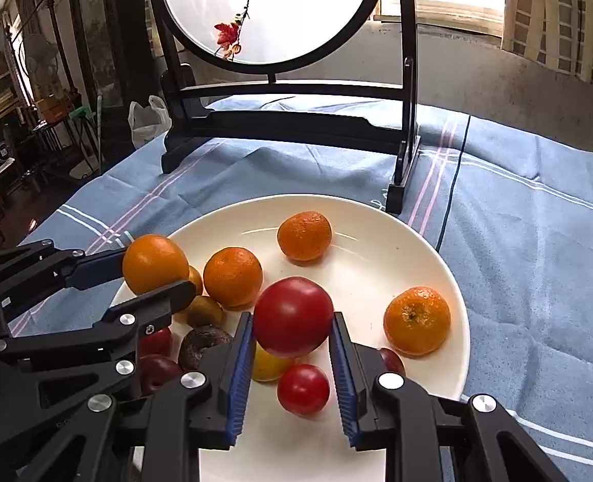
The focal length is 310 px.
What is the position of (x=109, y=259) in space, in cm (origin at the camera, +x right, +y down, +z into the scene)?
(-10.8, 1.1, 15.9)

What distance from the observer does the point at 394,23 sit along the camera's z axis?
768 mm

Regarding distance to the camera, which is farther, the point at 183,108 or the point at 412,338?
the point at 183,108

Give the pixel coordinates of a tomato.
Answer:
(293, 317)

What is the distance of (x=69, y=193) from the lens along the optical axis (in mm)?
2079

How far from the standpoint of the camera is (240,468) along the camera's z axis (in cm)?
14.5

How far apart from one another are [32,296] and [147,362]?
0.079 metres

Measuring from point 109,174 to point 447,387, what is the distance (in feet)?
1.740

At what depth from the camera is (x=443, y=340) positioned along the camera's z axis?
6.74 inches

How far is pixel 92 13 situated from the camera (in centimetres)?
104.5

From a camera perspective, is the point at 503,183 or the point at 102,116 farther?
the point at 102,116

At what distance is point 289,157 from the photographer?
41.4 centimetres

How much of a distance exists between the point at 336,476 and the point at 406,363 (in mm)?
84

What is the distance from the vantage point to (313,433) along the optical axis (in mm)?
160

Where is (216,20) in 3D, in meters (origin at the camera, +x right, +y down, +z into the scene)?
(-0.099, -0.277, 0.315)

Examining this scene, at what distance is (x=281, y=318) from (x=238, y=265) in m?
0.119

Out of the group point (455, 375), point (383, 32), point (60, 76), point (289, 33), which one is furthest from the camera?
point (60, 76)

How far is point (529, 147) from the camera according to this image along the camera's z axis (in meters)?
0.375
